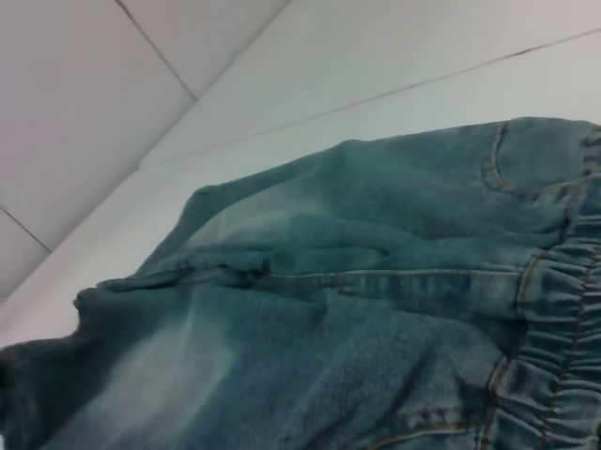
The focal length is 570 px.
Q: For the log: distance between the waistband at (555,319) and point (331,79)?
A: It's about 54.3 cm.
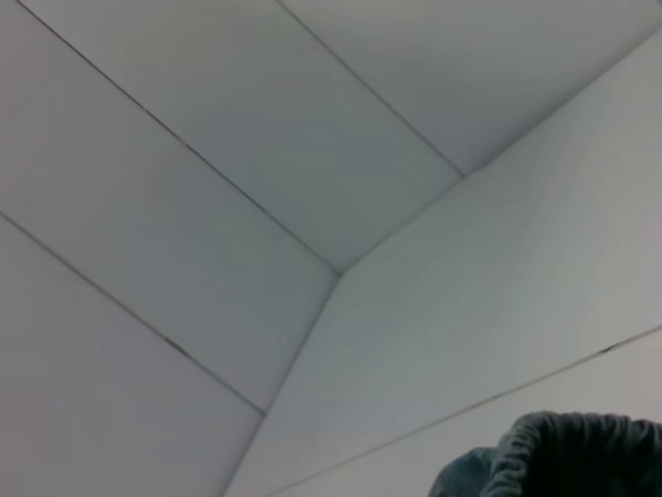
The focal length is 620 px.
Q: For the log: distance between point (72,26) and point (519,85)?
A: It's about 78.7 cm.
